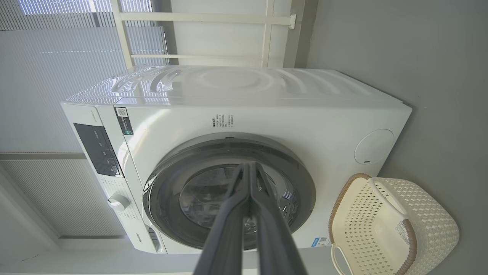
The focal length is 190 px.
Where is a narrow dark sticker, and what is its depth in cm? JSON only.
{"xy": [121, 111], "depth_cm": 36.7}
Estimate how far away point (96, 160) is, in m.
0.442
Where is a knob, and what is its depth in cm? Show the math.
Position in the image: (119, 203)
Opposite edges: (111, 195), (124, 209)
Size in the image = √((124 - 111)² + (209 - 195)²) = 19 px
Real size ≈ 5.0 cm
Distance = focal length × real size / size in the image = 190 × 5.0 / 19 = 50.0 cm
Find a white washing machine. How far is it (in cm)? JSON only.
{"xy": [172, 122], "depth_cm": 38.1}
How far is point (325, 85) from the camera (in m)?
0.491
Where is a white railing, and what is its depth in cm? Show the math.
Position in the image: (268, 20)
Opposite edges: (117, 34), (270, 34)
Size in the image = 270 - 117 = 153 px
Real size ≈ 76.1 cm
Distance = focal length × real size / size in the image = 190 × 76.1 / 153 = 94.5 cm
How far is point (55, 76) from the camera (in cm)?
101.2
